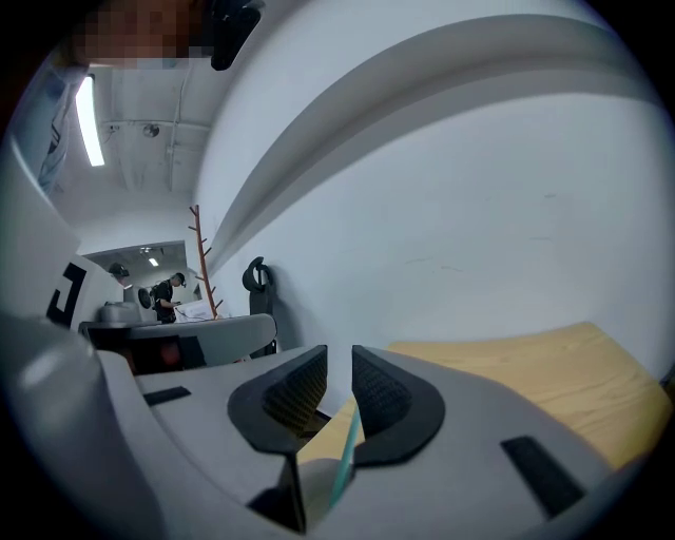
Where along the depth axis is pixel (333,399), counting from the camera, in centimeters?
About 75.4 cm.
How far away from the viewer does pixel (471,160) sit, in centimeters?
Estimated at 27.3 cm.
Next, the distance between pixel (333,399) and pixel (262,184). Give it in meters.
Looks like 1.202 m.
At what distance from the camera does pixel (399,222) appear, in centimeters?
The depth is 41.5 cm.
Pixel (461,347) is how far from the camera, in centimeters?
It's 32.6 cm away.
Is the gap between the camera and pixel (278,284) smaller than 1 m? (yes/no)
yes
